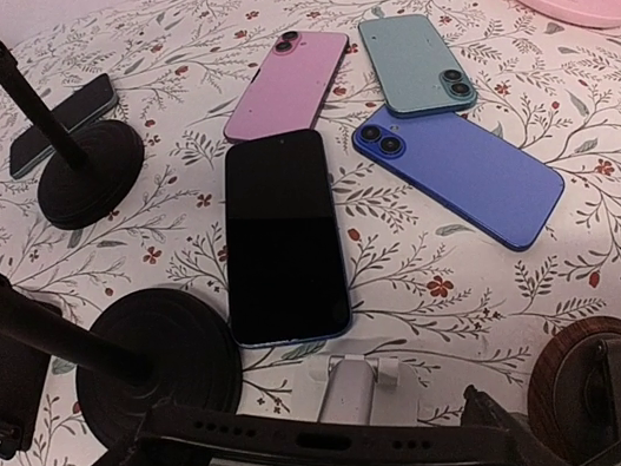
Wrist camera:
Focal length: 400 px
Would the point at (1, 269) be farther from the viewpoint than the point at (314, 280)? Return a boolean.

true

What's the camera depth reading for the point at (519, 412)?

180 mm

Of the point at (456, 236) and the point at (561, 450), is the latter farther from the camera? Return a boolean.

false

